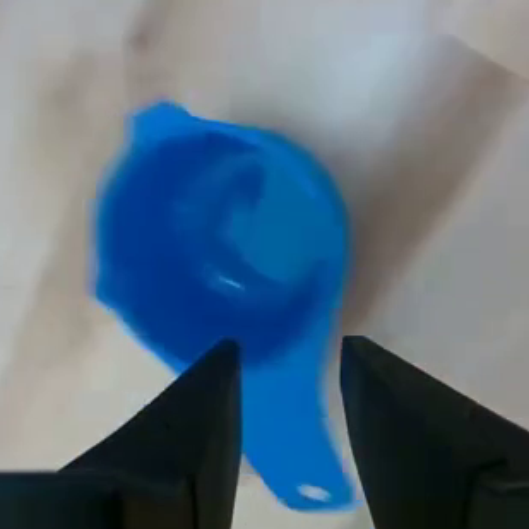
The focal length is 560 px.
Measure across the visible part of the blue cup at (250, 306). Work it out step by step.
True size: about 7.4 cm
Edge pixels: (115, 311), (339, 304)
Size in pixels = sqrt((339 - 115)^2 + (311 - 304)^2) = 224 px
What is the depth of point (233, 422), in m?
0.083
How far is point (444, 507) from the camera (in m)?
0.064
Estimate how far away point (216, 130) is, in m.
0.159
